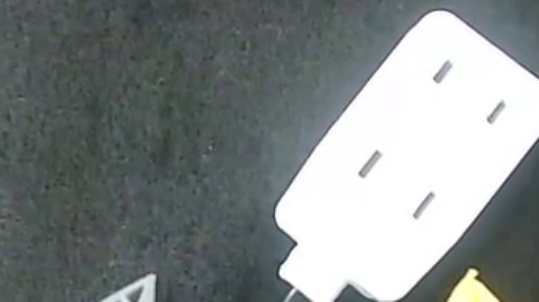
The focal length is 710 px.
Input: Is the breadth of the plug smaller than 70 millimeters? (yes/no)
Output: yes
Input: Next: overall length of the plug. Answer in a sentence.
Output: It measures roughly 56 millimeters.
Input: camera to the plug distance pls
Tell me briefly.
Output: Roughly 128 millimeters.
